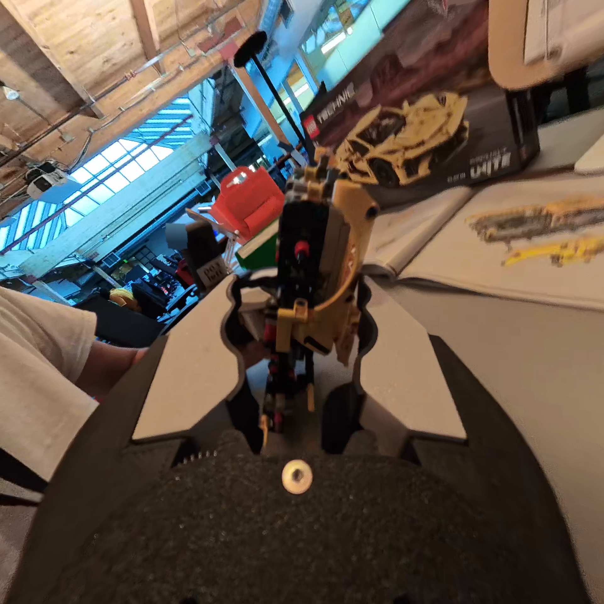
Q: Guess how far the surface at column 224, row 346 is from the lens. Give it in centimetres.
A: 9cm
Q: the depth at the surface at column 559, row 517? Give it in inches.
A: 2in
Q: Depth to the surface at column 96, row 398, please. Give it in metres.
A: 0.39m
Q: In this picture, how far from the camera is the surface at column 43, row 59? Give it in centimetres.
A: 302cm
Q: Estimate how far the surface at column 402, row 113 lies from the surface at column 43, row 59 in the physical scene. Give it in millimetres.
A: 4890mm
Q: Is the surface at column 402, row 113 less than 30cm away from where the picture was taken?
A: No
